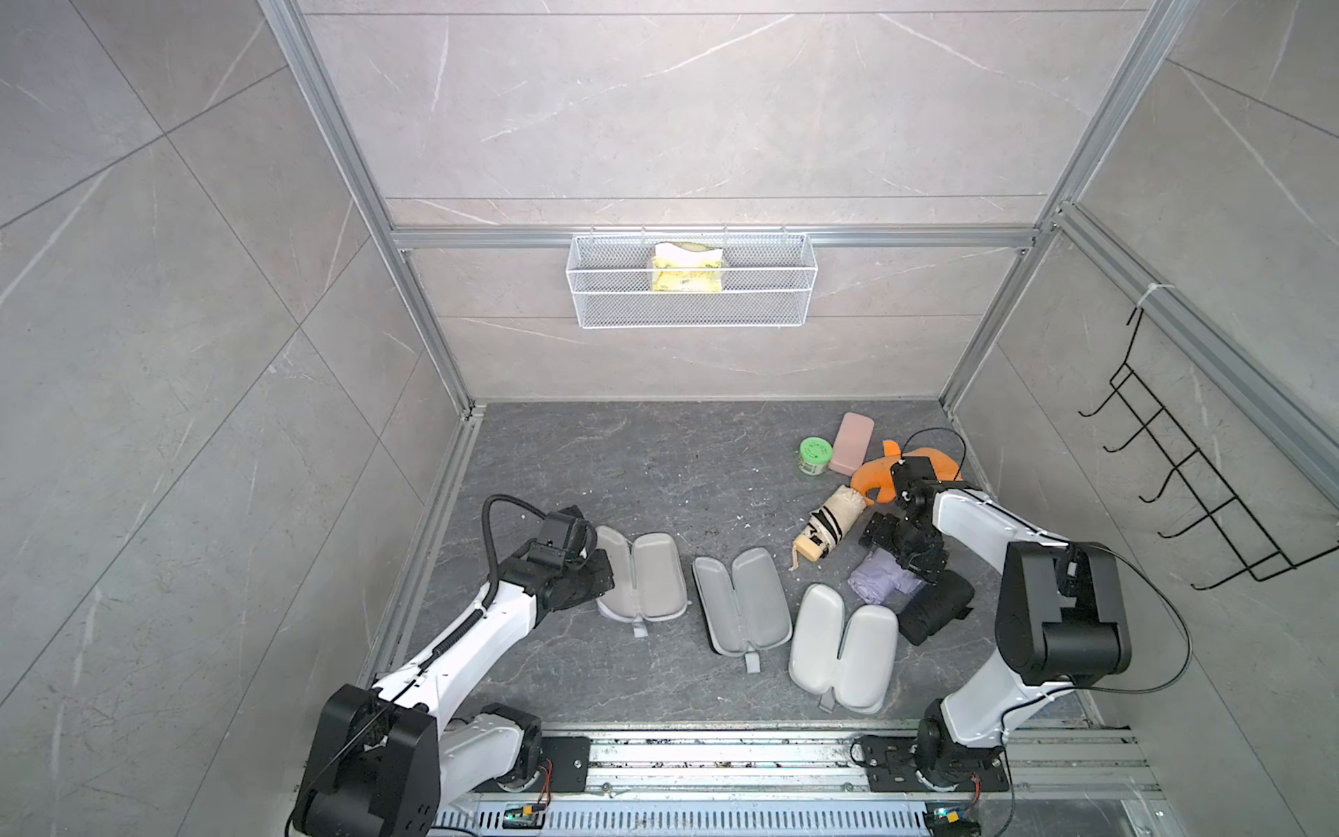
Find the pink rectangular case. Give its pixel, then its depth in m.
(853, 435), 1.131 m
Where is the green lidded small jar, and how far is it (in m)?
(815, 453), 1.072 m
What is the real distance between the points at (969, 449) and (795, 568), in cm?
59.0
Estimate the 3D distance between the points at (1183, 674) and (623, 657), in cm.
69.6
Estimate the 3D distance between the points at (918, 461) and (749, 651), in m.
0.41
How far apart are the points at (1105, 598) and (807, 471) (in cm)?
63.0
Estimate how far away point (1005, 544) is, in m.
0.54
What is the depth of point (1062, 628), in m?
0.48
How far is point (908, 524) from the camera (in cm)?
77.4
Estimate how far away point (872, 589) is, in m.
0.90
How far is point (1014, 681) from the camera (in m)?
0.52
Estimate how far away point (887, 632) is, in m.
0.87
